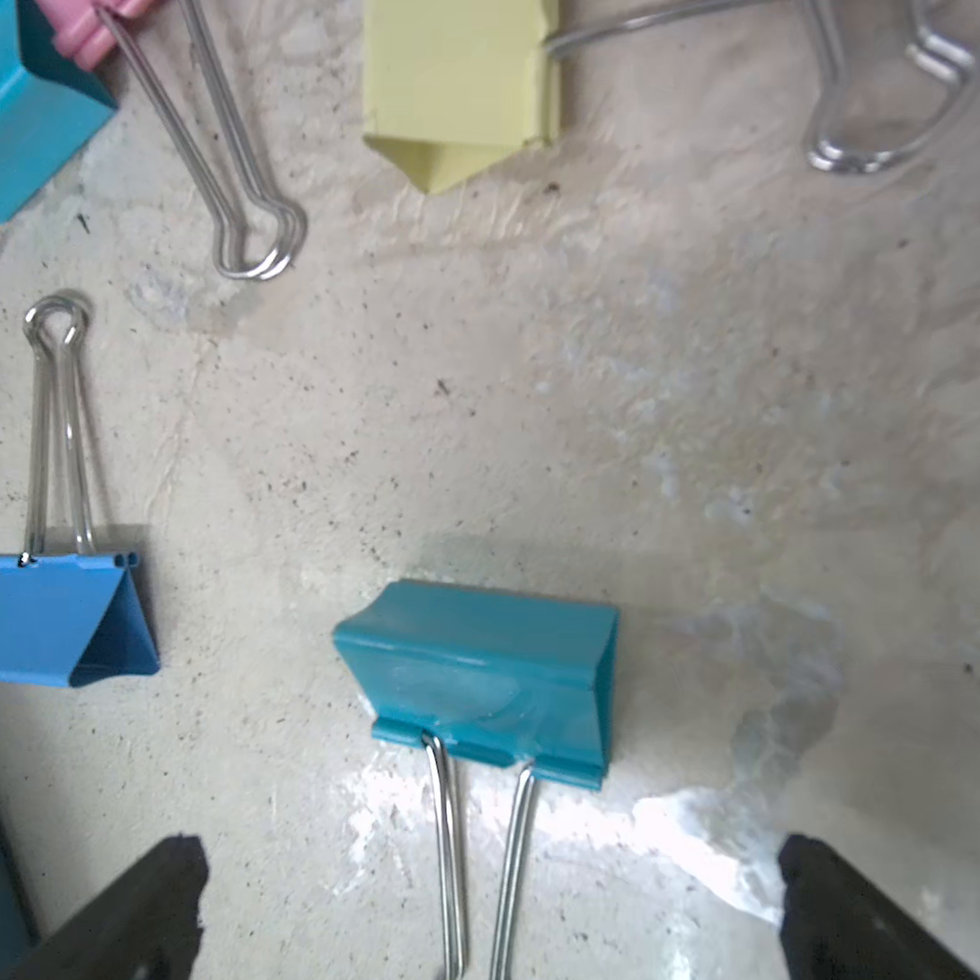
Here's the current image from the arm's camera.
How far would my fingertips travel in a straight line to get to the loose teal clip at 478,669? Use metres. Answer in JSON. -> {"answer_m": 0.031}
